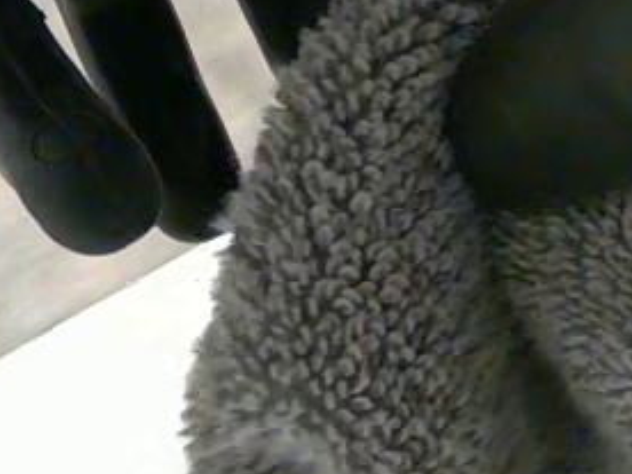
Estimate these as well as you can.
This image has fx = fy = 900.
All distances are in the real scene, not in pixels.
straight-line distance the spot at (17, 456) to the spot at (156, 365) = 0.09 metres
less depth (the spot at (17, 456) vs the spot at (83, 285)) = the spot at (17, 456)
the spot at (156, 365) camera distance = 0.54 metres
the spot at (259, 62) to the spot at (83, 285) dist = 0.21 metres
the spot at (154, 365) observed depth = 0.54 metres
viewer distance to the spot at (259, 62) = 0.69 metres
